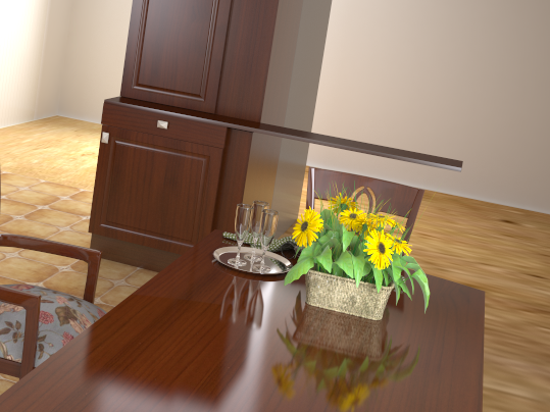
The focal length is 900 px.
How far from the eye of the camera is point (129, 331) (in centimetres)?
178

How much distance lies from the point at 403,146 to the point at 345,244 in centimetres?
562

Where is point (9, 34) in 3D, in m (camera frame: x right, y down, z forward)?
(-2.13, -1.37, 7.01)

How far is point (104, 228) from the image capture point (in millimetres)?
4413

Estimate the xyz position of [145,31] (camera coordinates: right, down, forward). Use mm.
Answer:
(-634, -853, 4337)

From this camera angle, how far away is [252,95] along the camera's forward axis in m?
4.30

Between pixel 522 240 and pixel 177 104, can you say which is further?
pixel 522 240

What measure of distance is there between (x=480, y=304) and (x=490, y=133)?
5.26m

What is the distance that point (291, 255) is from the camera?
2.44 m

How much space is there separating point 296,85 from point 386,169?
276 centimetres

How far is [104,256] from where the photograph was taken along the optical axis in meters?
4.50

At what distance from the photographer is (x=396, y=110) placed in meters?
7.50

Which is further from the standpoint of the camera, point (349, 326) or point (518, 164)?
point (518, 164)

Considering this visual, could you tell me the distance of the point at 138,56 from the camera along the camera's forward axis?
14.4 ft

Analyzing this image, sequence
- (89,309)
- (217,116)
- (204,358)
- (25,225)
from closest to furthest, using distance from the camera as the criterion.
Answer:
1. (204,358)
2. (89,309)
3. (217,116)
4. (25,225)

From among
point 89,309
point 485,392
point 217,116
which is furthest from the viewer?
point 217,116

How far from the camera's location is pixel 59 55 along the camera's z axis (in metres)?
7.97

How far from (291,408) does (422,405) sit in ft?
0.85

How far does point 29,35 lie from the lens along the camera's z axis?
733 centimetres

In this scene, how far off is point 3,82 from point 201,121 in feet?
11.5

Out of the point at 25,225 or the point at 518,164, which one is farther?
the point at 518,164

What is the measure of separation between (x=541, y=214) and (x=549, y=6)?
162 centimetres

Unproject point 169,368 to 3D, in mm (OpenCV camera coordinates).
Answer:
(-189, 287, 1658)
